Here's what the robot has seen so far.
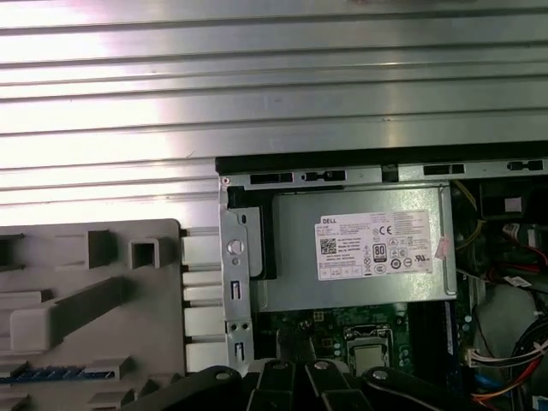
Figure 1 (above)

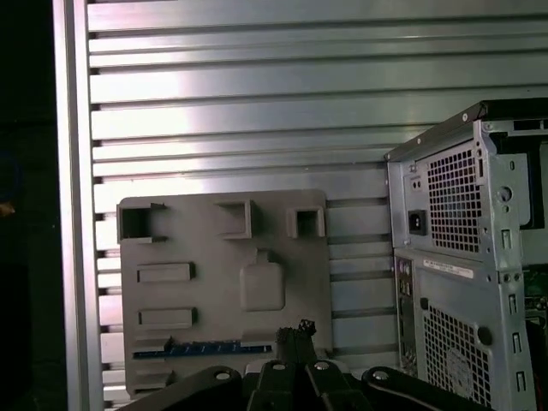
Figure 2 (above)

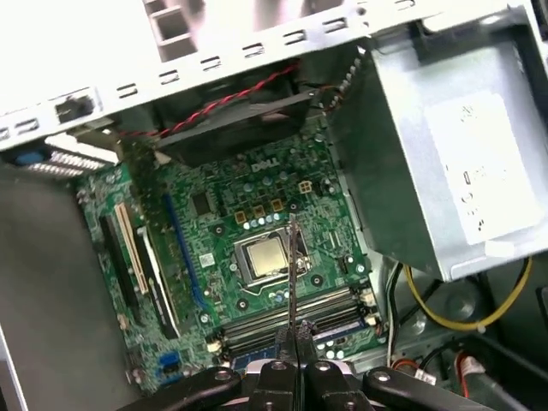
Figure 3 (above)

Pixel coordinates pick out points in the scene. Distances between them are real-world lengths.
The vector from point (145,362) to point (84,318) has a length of 0.08m.
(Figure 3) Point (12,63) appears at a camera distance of 0.34m.
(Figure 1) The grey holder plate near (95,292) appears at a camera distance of 0.31m.
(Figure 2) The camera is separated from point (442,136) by 0.25m.
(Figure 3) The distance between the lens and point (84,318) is 0.28m.
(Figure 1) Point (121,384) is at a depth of 0.36m.
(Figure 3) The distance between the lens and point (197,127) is 0.18m.
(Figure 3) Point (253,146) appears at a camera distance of 0.28m.
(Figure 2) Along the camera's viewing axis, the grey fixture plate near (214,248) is 0.35m out.
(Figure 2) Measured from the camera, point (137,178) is 0.36m away.
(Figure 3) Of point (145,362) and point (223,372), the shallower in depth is point (223,372).
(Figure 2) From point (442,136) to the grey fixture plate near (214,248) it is 0.23m.
